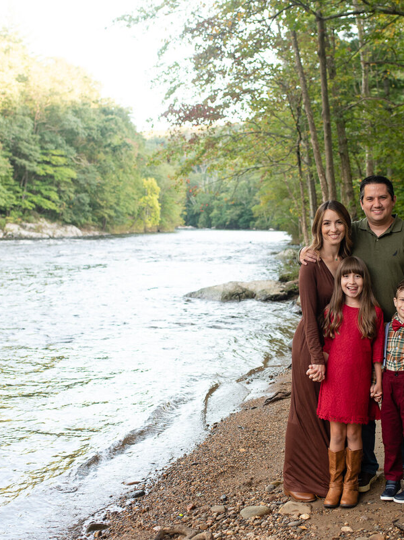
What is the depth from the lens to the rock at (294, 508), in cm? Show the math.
Opposite edges: (280, 508), (310, 508)
Real span parallel to the image plane ~ 19.6 cm
Span in pixels = 310 - 280 = 30 px
Focal length ~ 550 px
Distance = focal length * real span / span in pixels = 550 * 19.6 / 30 = 359.3 cm
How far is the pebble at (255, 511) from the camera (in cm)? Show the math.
Opposite edges: (239, 513), (271, 510)
Real span parallel to the image plane ~ 20.9 cm
Span in pixels = sqrt((271 - 239)**2 + (513 - 510)**2) = 32 px
Distance = focal length * real span / span in pixels = 550 * 20.9 / 32 = 359.2 cm
